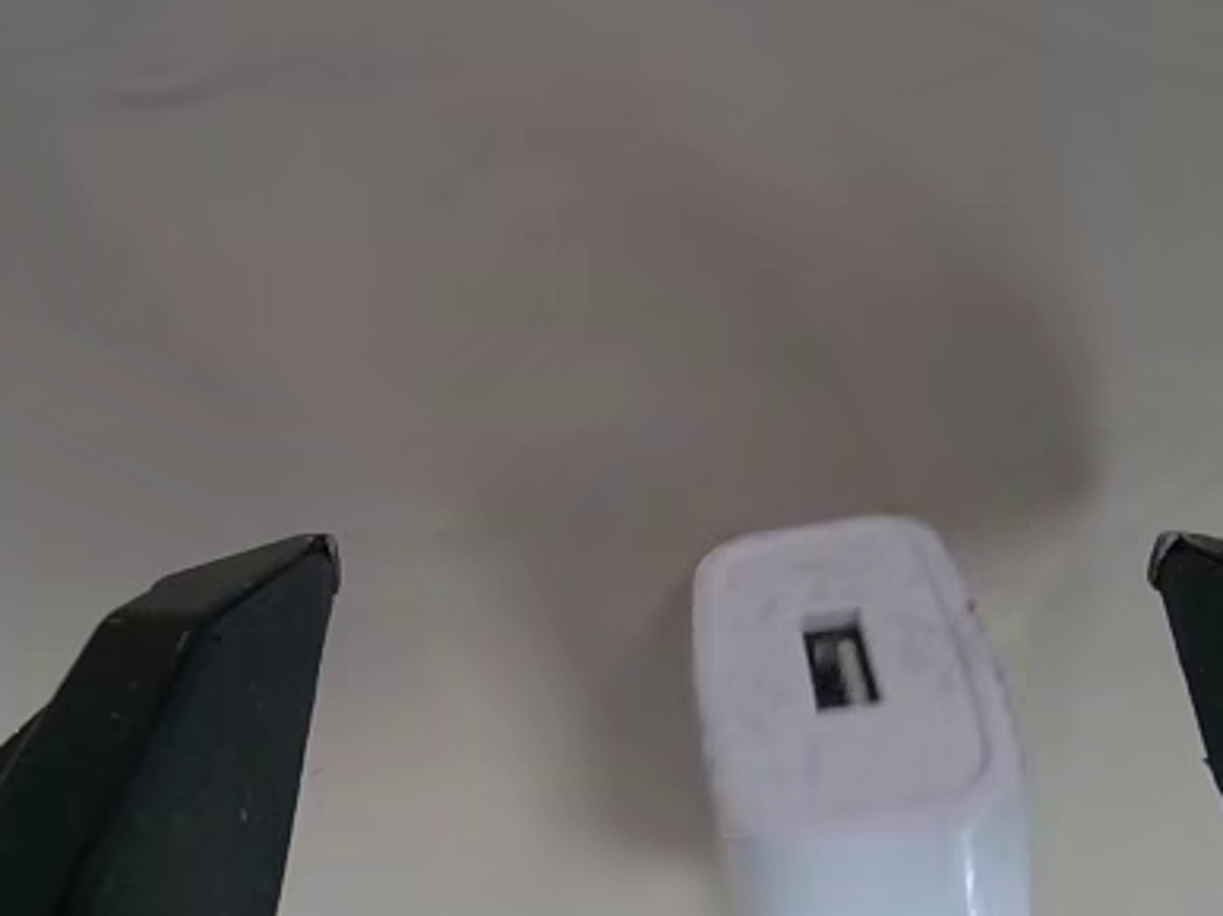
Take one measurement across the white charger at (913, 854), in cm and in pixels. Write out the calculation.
True span ≈ 2.1 cm
Edge pixels: (736, 890), (1024, 832)
Span in the image = √((1024 − 736)² + (890 − 832)²) = 294 px
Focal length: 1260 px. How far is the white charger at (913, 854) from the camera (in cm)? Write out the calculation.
Distance from the camera = focal length × true span / span in the image = 1260 × 2.1 / 294 = 9.0 cm
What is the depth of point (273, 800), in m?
0.087
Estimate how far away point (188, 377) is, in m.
0.105
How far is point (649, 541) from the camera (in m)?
0.112
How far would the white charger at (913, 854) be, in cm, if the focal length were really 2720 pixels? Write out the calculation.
Distance from the camera = focal length × true span / span in the image = 2720 × 2.1 / 294 = 19.4 cm
